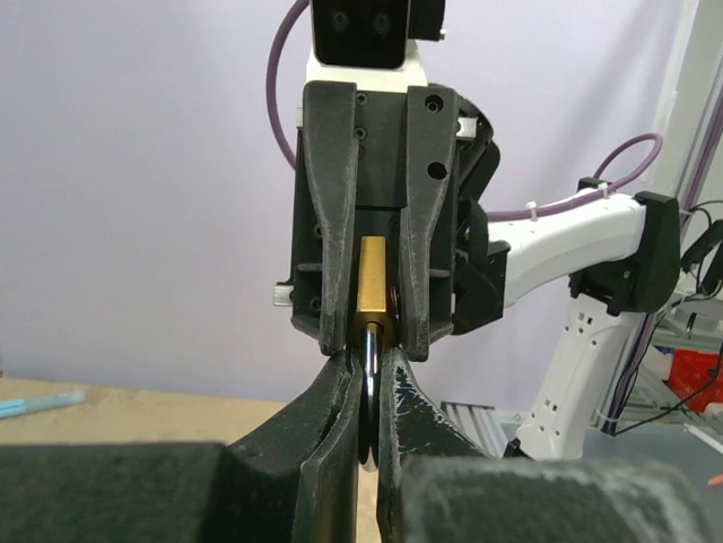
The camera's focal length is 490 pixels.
Operator: Where along the depth axis is the point at (714, 483), counting from the camera? (Unit: mm) Roughly is fine.
Robot: 739
Operator: Length of the straight line joining the point at (150, 230) and the point at (194, 187)? (Unit: mm) Roughly is fine.
Robot: 97
Operator: is the point at (140, 25) nearer to camera compared to the point at (698, 360)
Robot: Yes
